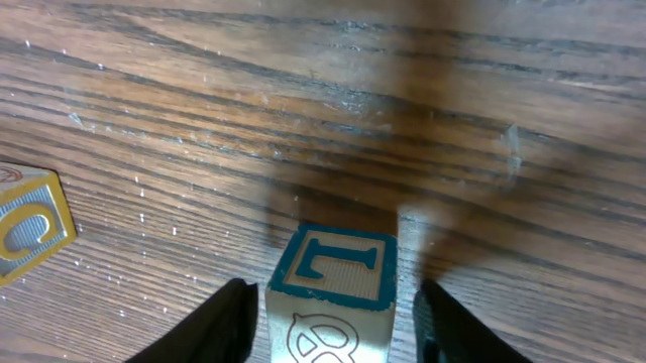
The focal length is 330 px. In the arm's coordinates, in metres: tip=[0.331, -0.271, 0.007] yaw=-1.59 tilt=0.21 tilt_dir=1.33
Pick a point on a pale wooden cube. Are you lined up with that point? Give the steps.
Pale wooden cube: pixel (330, 292)
Spot straight below the gripper: (320, 298)
Gap right in the image ≈ 0.006 m
Gap up in the image ≈ 0.016 m
Image right, in the arm's axes = (cos(yaw), sin(yaw)) = (cos(-1.59), sin(-1.59)) = (-0.019, -1.000)
Image up, in the arm's axes = (-sin(yaw), cos(yaw)) = (1.000, -0.019)
Move = gap right * image right + gap up * image up = 0.006 * (-0.019, -1.000) + 0.016 * (1.000, -0.019) = (0.016, -0.006) m
Goal = tip + move = (0.331, -0.271) + (0.016, -0.006) = (0.347, -0.277) m
Distance to move = sqrt(0.016^2 + (-0.006)^2) = 0.017 m
Lined up (within 0.02 m)? 0.017 < 0.02, so yes
